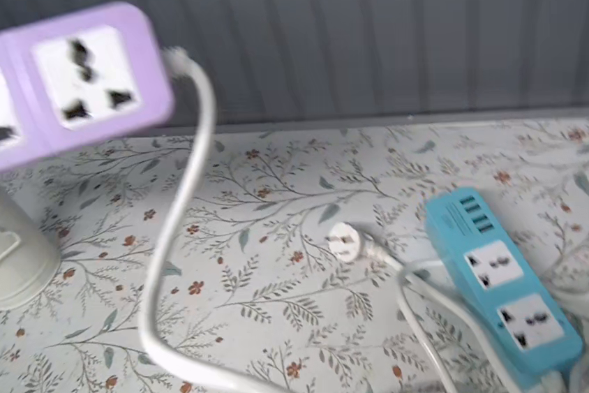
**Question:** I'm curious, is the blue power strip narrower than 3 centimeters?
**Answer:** No.

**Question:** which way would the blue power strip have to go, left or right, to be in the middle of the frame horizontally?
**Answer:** Left.

